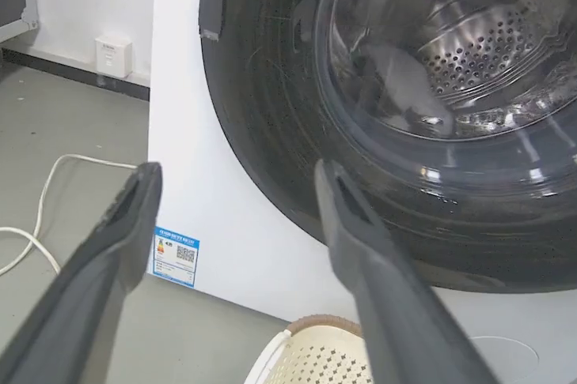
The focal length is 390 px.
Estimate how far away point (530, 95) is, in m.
0.351
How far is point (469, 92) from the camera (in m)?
0.367
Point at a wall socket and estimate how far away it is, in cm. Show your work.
Location: (114, 48)
Edges: (113, 37), (113, 77)
Size in the image = 77 - 37 = 40 px
Real size: about 11.0 cm
Distance from the camera = focal length * real size / size in the image = 390 * 11.0 / 40 = 107.2 cm
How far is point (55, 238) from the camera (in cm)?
67.5
